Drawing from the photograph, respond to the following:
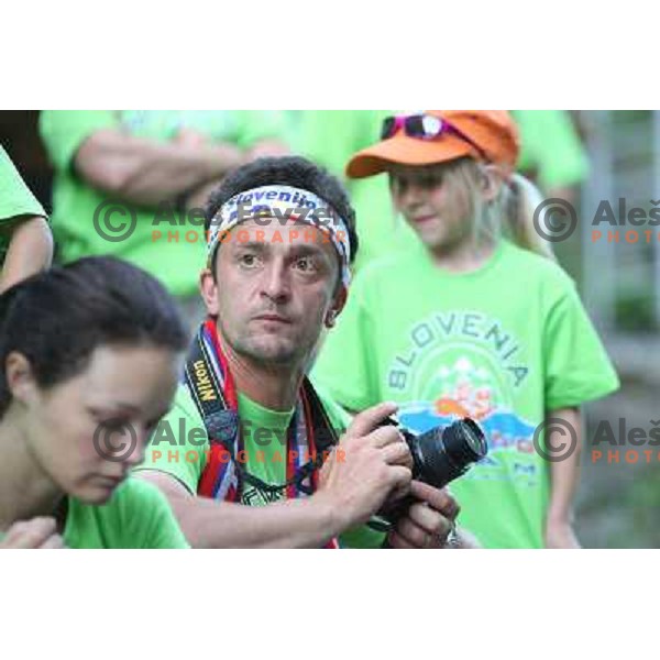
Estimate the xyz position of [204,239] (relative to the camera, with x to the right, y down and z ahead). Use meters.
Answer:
(-0.28, -0.20, 8.66)

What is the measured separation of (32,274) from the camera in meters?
8.20

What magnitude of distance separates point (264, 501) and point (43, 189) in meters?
0.98

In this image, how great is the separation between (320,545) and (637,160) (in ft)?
6.96

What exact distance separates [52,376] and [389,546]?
106 cm

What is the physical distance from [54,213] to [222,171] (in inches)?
17.0

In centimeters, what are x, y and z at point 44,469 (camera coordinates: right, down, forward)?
(-57, 28, 771)

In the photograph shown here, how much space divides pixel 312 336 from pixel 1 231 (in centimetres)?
72

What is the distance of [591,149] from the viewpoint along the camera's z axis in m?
9.66

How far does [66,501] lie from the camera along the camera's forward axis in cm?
777

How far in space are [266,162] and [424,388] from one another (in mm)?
669

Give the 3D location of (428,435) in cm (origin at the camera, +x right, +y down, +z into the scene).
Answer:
(21, 23, 838)

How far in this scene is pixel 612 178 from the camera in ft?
30.9

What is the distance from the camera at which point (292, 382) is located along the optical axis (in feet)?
27.8

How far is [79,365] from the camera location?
7.74m

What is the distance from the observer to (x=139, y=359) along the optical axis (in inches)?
306

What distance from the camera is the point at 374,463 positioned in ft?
27.1

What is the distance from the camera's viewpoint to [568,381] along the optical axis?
8992 mm
